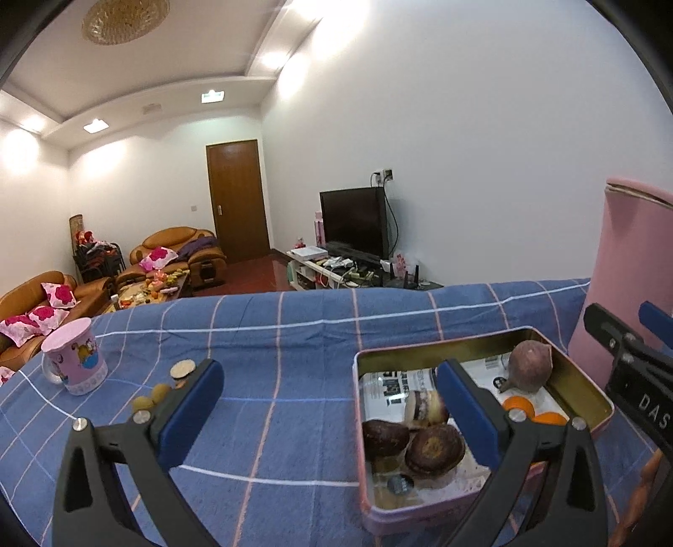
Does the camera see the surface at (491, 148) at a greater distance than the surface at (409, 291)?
Yes.
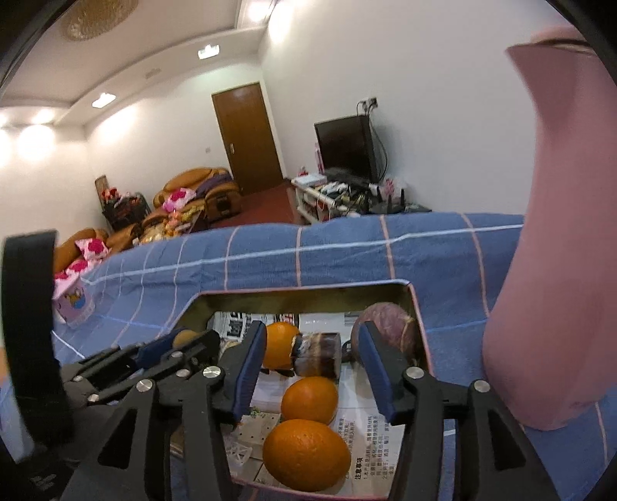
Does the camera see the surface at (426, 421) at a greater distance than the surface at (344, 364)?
No.
